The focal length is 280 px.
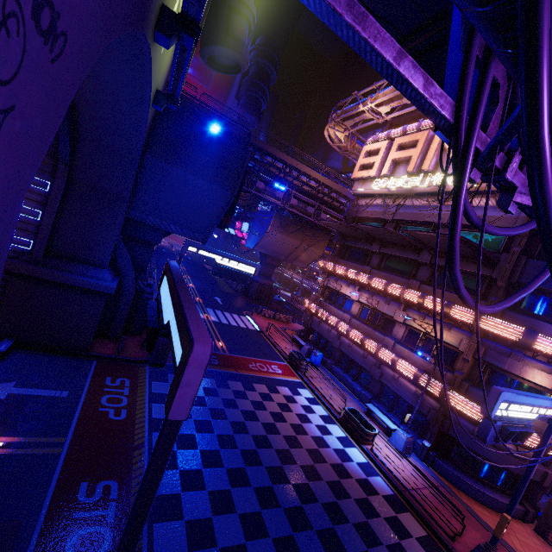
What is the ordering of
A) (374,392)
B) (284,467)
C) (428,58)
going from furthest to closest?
(374,392) → (284,467) → (428,58)

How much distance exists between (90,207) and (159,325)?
1115 cm

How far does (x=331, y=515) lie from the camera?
10727 millimetres

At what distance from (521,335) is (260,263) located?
35027mm

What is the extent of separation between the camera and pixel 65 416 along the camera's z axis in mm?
10586

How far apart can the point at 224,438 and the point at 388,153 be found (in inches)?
1006

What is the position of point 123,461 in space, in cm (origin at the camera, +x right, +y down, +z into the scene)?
(-534, 652, 968)

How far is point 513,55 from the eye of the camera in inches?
94.0

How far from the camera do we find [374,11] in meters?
7.57

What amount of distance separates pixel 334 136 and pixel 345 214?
450 inches

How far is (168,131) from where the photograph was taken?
13.9 m

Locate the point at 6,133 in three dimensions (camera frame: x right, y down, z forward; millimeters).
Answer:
(-1827, -968, 1871)

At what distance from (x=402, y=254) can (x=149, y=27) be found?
2115 cm

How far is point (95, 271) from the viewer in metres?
14.1

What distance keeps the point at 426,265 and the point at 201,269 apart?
4219 cm

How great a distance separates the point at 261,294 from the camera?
43.9 m

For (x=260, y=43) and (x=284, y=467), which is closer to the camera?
(x=284, y=467)

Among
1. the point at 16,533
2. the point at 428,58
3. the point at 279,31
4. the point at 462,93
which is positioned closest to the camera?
the point at 462,93

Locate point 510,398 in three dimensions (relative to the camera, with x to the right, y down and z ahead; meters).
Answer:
(6.64, 3.46, 7.82)

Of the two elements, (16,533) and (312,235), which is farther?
(312,235)

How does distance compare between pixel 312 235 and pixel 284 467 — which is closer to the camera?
pixel 284 467

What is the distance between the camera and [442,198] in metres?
3.46

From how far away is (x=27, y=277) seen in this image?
1284 centimetres
